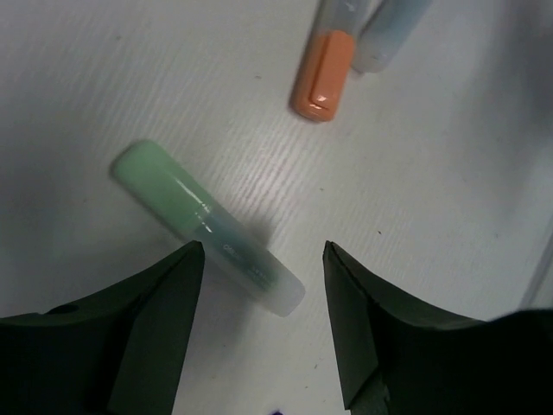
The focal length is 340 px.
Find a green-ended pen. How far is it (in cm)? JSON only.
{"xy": [144, 169], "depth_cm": 15.6}
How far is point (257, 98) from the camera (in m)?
0.18
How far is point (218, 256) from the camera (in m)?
0.17
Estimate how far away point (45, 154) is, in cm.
15.4
